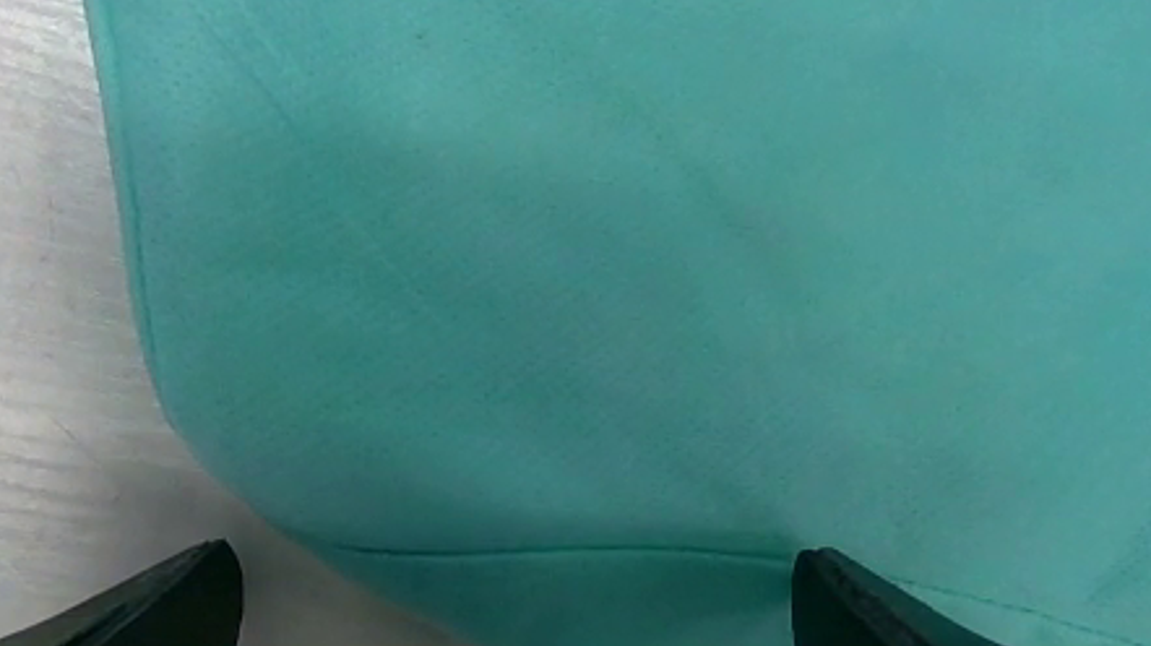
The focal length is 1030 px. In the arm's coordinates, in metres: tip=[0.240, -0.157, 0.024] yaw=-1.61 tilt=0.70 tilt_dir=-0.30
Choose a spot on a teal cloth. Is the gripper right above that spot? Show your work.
Teal cloth: at (647, 201)
Spot straight below the gripper: (507, 545)
Gap right in the picture ≈ 0.020 m
Gap up in the picture ≈ 0.052 m
Picture right, in the arm's axes = (cos(yaw), sin(yaw)) = (cos(-1.61), sin(-1.61)) = (-0.039, -0.999)
Picture up, in the arm's axes = (-sin(yaw), cos(yaw)) = (0.999, -0.039)
Move = gap right · picture right + gap up · picture up = 0.020 · (-0.039, -0.999) + 0.052 · (0.999, -0.039) = (0.051, -0.022) m
Goal = tip + move = (0.240, -0.157) + (0.051, -0.022) = (0.291, -0.179) m
Distance to move = √(0.051² + (-0.022)²) = 0.056 m
Lined up (within 0.02 m)? 0.056 ≥ 0.02, so no
